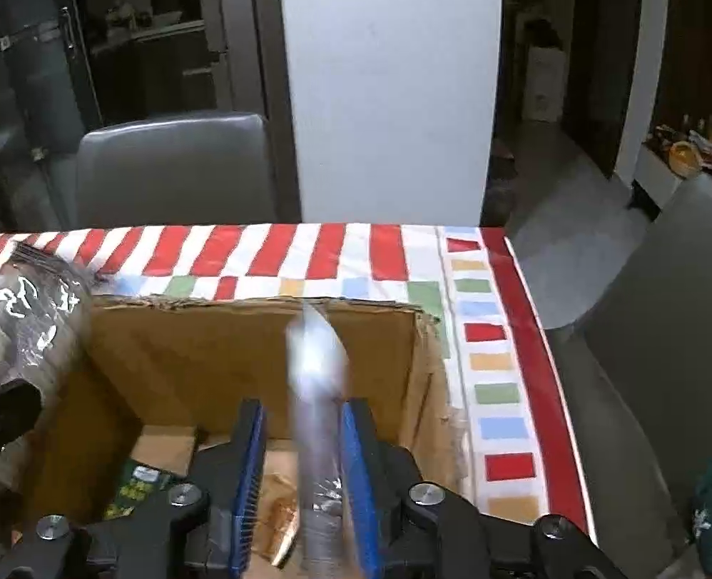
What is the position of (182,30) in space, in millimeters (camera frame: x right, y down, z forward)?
(-1223, -1929, 2656)

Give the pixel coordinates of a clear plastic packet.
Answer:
[319, 444]

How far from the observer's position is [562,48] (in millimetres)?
2708

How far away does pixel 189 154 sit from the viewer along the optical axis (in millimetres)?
635

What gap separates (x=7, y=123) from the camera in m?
1.297

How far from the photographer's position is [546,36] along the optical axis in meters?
2.751

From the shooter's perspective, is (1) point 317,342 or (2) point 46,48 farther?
(2) point 46,48

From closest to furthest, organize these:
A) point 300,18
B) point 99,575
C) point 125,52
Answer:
point 99,575 → point 300,18 → point 125,52

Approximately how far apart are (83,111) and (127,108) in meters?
1.921

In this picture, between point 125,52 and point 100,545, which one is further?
point 125,52

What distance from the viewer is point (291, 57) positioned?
1098mm

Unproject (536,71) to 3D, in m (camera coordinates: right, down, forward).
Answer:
(1.389, -1.603, 2.797)

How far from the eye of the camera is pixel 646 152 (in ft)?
5.930

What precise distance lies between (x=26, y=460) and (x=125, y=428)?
0.124 metres

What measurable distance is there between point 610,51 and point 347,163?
2.232 meters

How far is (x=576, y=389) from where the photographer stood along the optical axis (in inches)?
25.80

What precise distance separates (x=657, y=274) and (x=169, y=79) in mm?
3410

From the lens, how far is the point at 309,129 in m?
1.245
